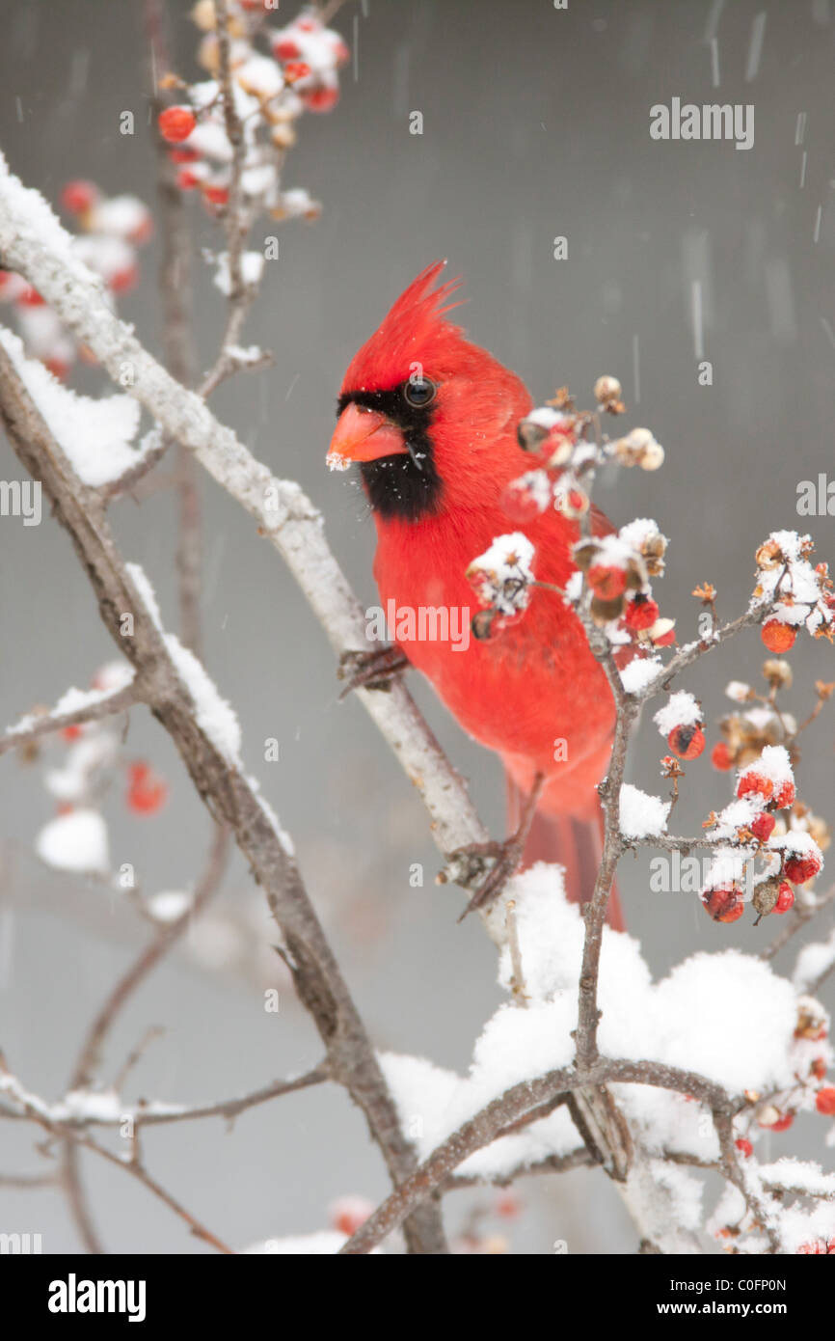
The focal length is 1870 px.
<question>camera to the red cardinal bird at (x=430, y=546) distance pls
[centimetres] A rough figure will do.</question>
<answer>Roughly 53 centimetres from the viewpoint.</answer>
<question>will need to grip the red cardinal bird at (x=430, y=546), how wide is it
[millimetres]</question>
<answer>That'd be about 66 millimetres.</answer>
